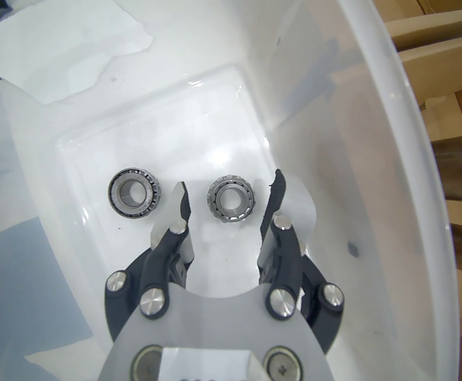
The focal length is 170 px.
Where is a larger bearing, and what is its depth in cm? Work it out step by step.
Position in the image: (130, 206)
Endpoints: (113, 177), (153, 209)
Span in the image = sqrt((153 - 113)**2 + (209 - 177)**2) = 51 px
Physical span ~ 3.9 cm
Distance from the camera = focal length * physical span / span in the image = 170 * 3.9 / 51 = 13.0 cm
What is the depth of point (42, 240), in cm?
14.1
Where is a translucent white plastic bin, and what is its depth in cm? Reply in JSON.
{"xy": [246, 89], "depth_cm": 14.2}
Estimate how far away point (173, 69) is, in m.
0.141
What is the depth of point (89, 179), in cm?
14.1
